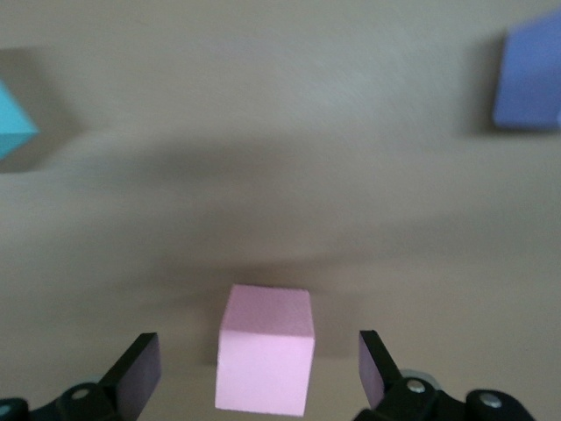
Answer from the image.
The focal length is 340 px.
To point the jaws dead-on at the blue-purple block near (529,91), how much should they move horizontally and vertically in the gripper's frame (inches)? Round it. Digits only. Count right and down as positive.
6, -5
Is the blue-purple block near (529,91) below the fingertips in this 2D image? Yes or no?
no
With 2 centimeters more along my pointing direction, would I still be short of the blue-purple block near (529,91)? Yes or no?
yes
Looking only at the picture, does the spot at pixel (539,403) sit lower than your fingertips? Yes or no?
yes
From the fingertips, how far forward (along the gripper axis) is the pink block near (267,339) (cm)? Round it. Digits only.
5
